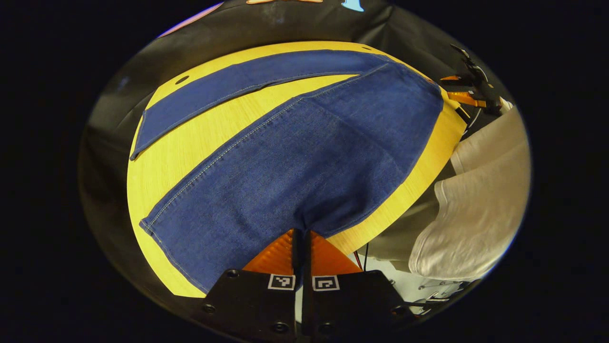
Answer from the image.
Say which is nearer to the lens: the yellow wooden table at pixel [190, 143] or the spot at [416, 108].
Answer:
The yellow wooden table at pixel [190, 143], by the look of it.
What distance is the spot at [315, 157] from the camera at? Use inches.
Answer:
Roughly 6.6 in from the viewpoint.
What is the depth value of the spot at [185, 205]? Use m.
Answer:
That's 0.135 m.
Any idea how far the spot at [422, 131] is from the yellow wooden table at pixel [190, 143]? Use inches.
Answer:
Roughly 14.8 in in a straight line.
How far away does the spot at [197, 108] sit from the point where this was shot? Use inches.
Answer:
Around 7.4 in.
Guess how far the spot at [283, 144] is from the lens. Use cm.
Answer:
I'd say 17.3 cm.
